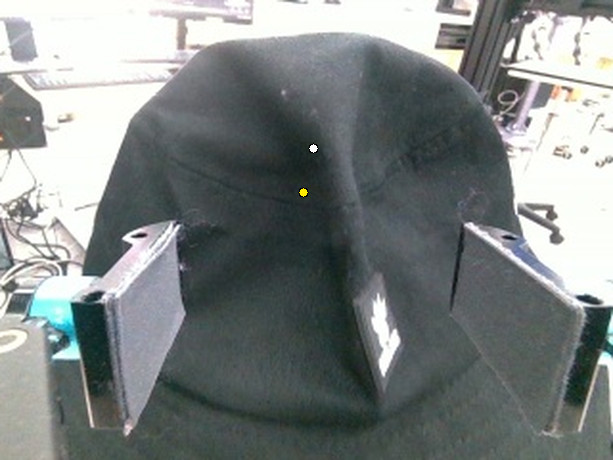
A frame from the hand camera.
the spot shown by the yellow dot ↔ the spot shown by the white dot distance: 17 millimeters
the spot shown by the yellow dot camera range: 160 millimeters
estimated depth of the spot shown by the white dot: 155 millimeters
